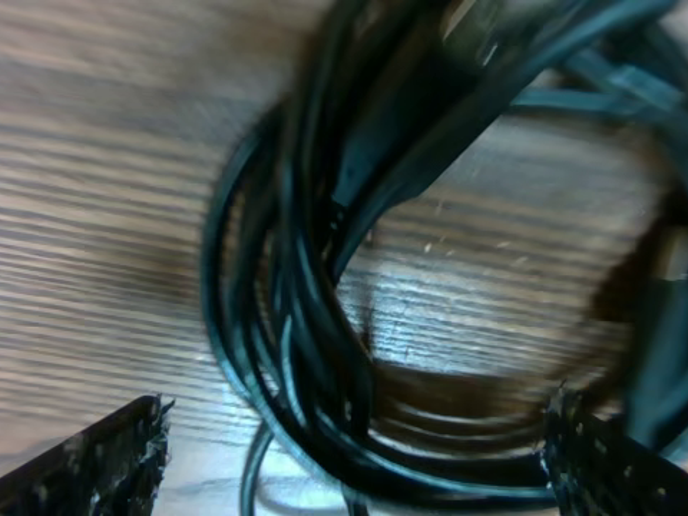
viewer distance to pixel (316, 231): 10.3 centimeters
viewer distance to pixel (402, 149): 9.7 centimeters
viewer distance to pixel (386, 490): 12.8 centimeters
viewer distance to pixel (440, 367): 12.0 centimeters
viewer distance to pixel (29, 62): 9.8 centimeters
viewer distance to pixel (25, 435): 13.2 centimeters
distance from camera to pixel (174, 119): 10.1 centimeters
